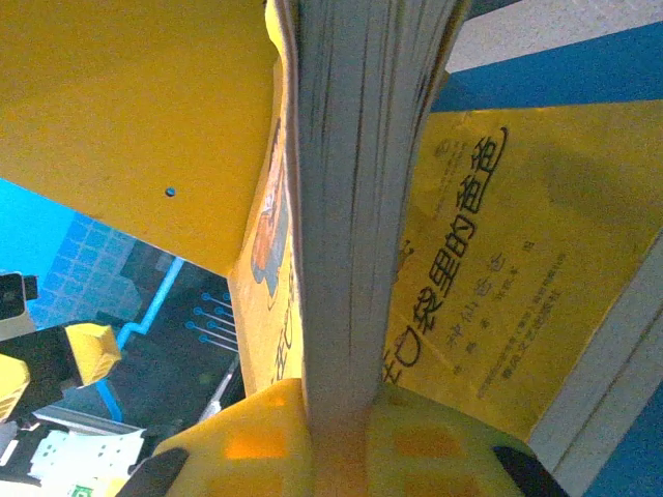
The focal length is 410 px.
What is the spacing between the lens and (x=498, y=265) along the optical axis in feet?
0.414

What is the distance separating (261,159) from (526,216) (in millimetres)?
183

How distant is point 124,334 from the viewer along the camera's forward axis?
82.1 centimetres

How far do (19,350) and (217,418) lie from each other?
0.388m

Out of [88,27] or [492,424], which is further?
[88,27]

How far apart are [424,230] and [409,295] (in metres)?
0.029

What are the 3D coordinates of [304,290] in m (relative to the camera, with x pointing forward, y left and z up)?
(0.063, 0.005, -0.006)

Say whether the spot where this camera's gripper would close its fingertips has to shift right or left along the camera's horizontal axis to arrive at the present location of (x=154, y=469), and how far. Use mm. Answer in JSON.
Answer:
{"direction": "left", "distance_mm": 27}

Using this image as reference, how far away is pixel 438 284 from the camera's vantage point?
14.8 cm

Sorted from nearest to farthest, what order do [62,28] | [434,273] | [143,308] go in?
[434,273], [62,28], [143,308]

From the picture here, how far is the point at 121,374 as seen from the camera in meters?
0.847

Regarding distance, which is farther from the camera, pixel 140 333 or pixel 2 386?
pixel 140 333

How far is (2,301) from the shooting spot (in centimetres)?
35.4

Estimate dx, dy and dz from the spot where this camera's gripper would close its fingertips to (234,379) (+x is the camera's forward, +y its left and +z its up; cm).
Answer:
(68.3, 19.0, -20.9)

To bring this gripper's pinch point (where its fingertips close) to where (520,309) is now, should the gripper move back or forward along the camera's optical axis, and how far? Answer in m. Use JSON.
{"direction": "forward", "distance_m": 0.020}

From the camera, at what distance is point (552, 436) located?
9.8 cm

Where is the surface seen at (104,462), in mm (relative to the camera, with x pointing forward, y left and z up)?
(560, 319, -293)

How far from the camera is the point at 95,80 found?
8.85 inches

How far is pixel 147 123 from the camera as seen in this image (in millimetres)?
239

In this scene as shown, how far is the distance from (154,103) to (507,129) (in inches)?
7.68

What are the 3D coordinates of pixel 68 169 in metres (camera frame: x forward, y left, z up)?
(0.234, 0.154, 0.049)

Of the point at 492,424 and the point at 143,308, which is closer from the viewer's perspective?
the point at 492,424

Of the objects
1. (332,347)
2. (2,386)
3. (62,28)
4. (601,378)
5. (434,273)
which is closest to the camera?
(332,347)

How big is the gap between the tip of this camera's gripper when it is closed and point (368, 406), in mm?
21

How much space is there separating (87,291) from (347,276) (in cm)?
85.7

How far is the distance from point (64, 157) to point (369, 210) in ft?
0.786

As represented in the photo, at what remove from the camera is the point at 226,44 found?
23.7cm
